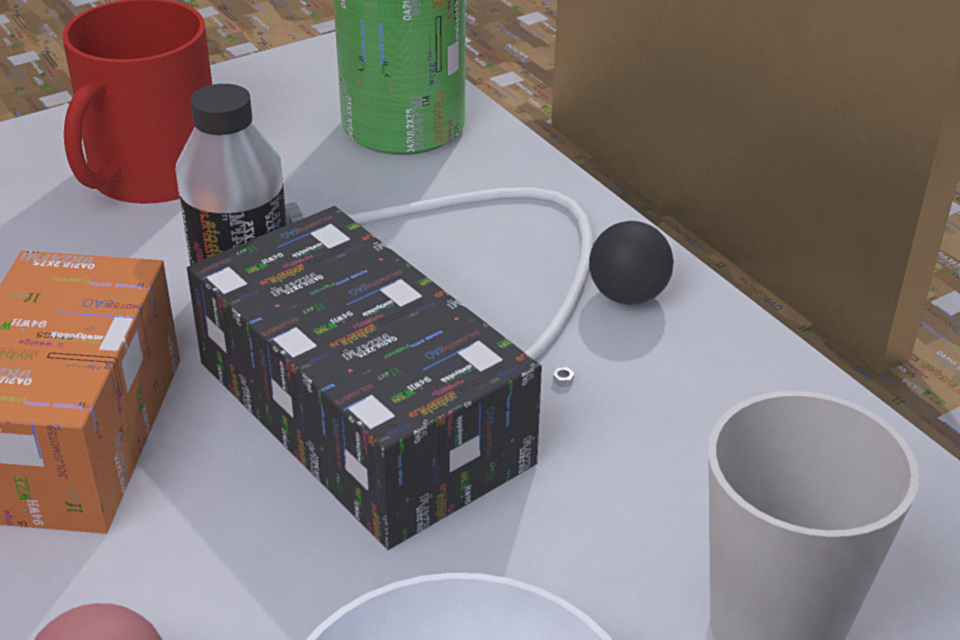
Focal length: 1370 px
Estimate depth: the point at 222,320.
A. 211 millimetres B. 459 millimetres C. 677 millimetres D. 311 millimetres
C.
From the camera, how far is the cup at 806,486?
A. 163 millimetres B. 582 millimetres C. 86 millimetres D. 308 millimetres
B.
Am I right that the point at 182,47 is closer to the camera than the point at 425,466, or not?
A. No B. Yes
A.
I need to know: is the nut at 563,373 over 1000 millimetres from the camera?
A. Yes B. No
B.
